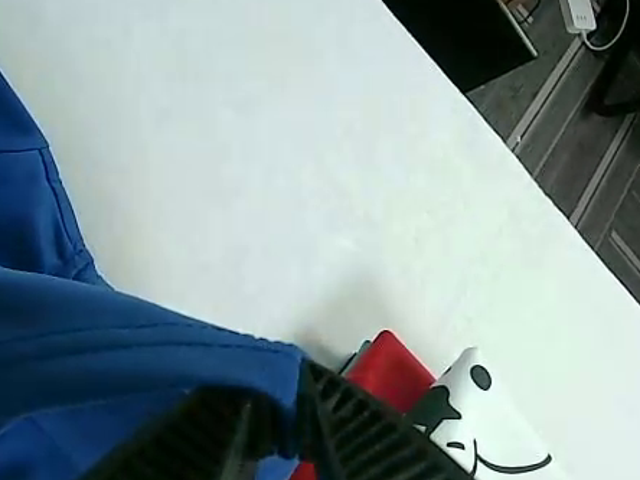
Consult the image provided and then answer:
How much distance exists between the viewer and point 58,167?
289mm

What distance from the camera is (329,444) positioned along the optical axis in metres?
0.10

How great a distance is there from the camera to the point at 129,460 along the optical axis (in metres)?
0.10

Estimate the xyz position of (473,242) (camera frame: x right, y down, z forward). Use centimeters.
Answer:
(9.2, 0.2, 38.9)

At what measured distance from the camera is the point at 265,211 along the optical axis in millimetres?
331

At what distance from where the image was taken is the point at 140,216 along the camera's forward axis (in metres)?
0.30

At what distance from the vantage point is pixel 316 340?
12.88 inches

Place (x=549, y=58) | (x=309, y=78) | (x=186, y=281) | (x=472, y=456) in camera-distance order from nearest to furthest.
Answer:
(x=472, y=456)
(x=186, y=281)
(x=309, y=78)
(x=549, y=58)

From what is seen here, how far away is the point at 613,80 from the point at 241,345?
1822 mm

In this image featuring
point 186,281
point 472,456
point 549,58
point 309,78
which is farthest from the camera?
point 549,58

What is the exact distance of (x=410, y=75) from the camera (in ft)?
1.30

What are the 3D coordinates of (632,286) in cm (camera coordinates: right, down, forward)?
(77.5, 11.5, 160.5)

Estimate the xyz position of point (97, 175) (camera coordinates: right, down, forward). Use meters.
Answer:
(-0.100, -0.029, 0.296)

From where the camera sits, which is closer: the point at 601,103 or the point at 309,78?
the point at 309,78

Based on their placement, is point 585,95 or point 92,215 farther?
point 585,95

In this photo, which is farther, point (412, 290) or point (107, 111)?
point (412, 290)

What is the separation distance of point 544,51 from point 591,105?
7.54 inches

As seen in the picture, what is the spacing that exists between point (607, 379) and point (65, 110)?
35.5 centimetres

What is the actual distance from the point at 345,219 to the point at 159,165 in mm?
101

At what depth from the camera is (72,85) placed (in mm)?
301

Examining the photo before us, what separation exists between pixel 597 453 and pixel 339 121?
258mm

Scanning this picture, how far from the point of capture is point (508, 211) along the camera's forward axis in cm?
40.8

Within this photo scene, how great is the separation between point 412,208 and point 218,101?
0.12 m
